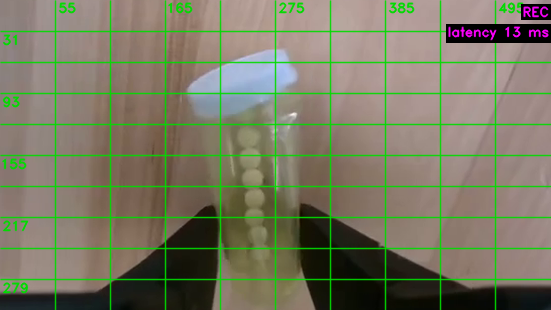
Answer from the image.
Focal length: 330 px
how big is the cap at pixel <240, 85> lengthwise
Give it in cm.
Approx. 2.9 centimeters
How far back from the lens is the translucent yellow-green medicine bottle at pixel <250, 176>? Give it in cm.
Approx. 9.5 centimeters
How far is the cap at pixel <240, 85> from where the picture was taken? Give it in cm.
Approx. 8.7 centimeters
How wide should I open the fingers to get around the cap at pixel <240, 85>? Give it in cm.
Approx. 1.4 centimeters
